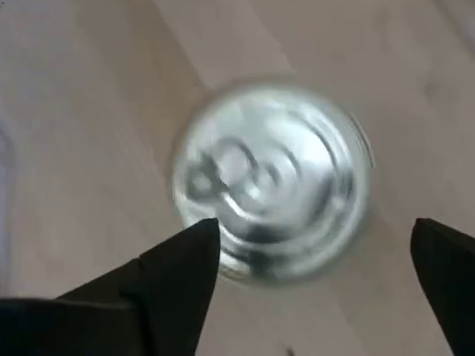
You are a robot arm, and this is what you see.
width of the can at (272, 182) - 0.105 m
camera-to-can at (272, 182) distance - 0.173 m
